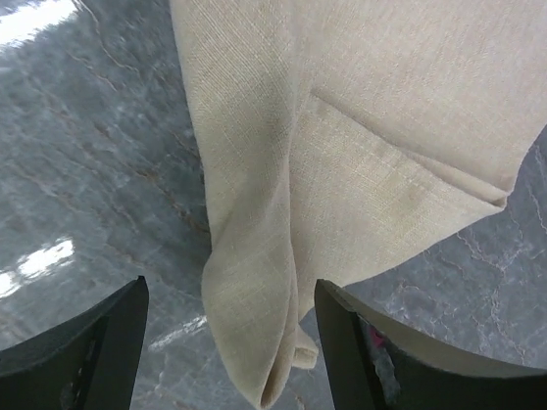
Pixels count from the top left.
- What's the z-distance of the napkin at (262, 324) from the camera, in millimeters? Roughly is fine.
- About 161 mm from the camera.
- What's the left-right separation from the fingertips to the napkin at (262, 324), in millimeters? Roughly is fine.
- 13 mm to the right, approximately.
